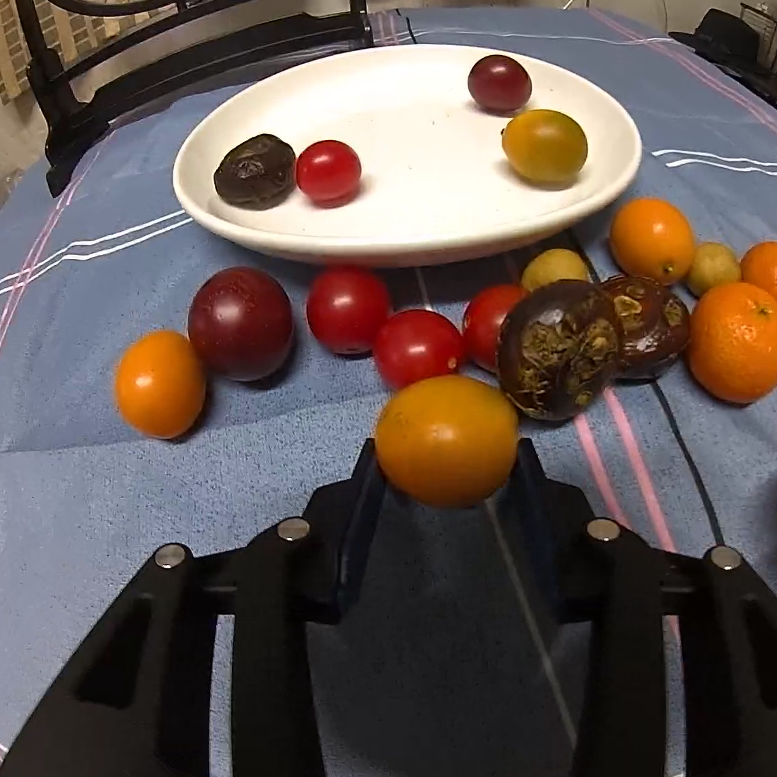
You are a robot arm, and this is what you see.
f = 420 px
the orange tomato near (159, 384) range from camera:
11.3 cm
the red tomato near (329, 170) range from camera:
16.8 cm
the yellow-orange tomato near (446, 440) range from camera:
9.6 cm
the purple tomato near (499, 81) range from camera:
22.0 cm
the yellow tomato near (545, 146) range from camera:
17.2 cm
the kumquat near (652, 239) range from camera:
14.8 cm
